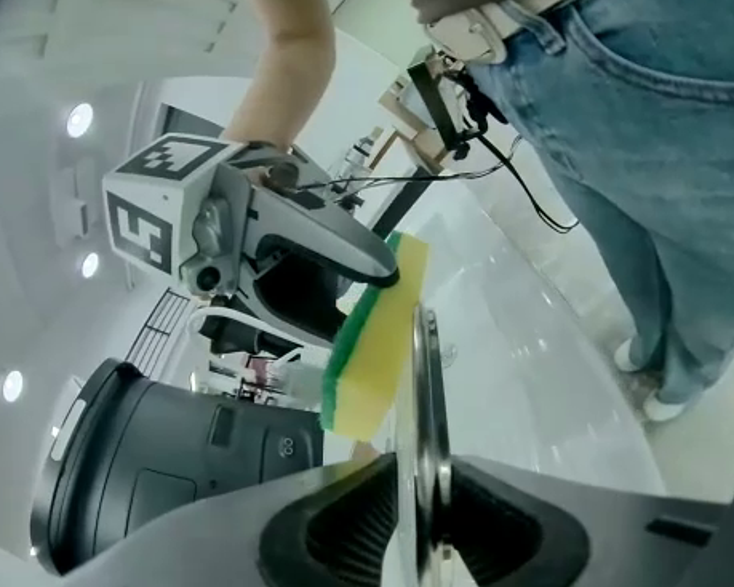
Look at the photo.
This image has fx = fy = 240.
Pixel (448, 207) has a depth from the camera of 438 mm.
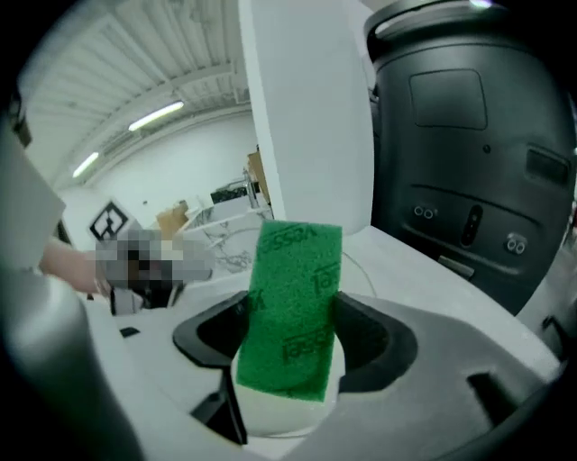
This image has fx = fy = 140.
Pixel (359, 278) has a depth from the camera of 222 mm.
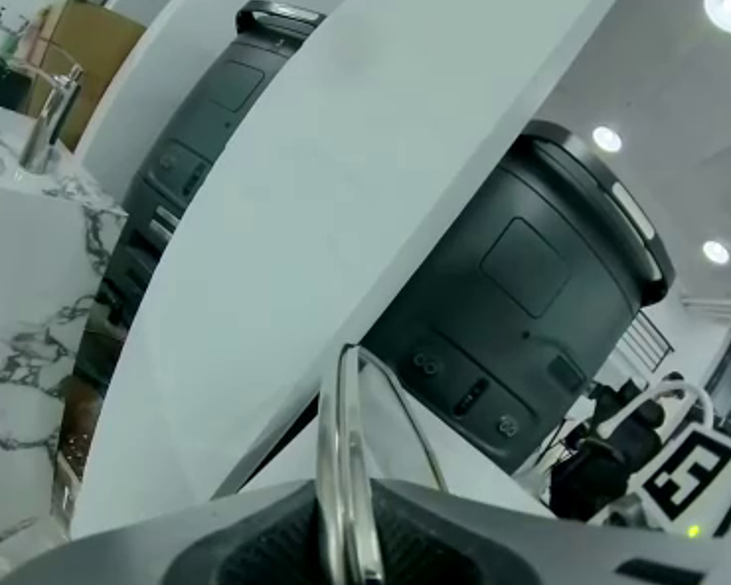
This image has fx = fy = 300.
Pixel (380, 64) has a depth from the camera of 253 mm.
